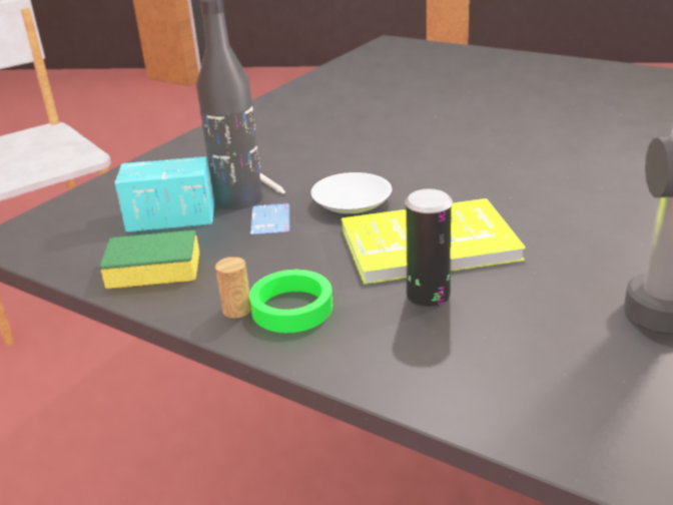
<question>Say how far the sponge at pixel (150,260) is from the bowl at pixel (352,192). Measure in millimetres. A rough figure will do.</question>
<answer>It comes to 345 millimetres.</answer>
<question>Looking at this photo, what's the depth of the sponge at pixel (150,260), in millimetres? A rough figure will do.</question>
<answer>About 969 millimetres.</answer>
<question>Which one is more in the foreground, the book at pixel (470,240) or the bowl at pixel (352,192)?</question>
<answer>The book is closest.</answer>
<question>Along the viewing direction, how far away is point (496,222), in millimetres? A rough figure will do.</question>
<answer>The camera is 1033 millimetres from point (496,222).</answer>
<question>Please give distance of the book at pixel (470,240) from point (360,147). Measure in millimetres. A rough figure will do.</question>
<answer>401 millimetres</answer>
